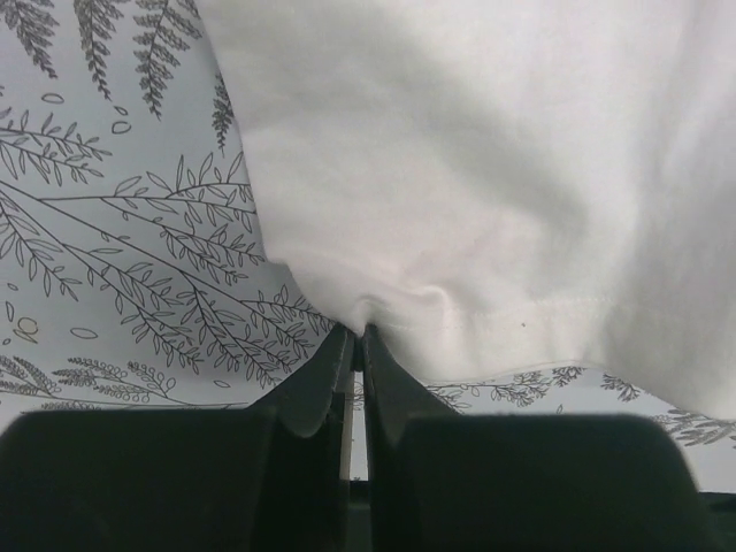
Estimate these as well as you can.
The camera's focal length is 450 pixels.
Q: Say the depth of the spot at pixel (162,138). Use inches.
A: 5 in.
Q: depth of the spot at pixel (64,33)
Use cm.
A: 11 cm.
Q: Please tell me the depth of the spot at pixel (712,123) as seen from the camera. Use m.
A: 0.13 m.
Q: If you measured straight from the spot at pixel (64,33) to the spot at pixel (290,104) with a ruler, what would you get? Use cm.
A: 6 cm.
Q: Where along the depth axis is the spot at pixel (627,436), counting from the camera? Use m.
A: 0.03 m.
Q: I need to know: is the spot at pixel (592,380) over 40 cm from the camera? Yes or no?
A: No.
